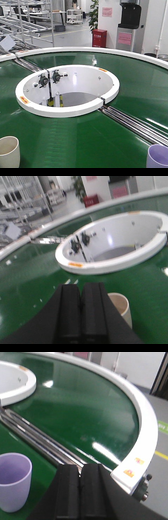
(1) Estimate the distance between the camera and the lilac cup at pixel 8,479. Report lengths in inches. Answer in JSON.
Solution: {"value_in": 14.0}
(2) Could you estimate how far point 6,413 is from the camera? Report lengths in inches. Answer in JSON.
Solution: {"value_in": 24.3}
(3) Tell me the distance from the viewpoint to point 83,411. Report lengths in inches. Answer in JSON.
Solution: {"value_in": 28.5}
(4) What is the distance between the camera and point 64,495? Report lengths in inches. Answer in JSON.
Solution: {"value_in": 3.3}
(5) I want to know how far point 35,406 is from the camera. Report lengths in inches. Answer in JSON.
Solution: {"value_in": 27.3}
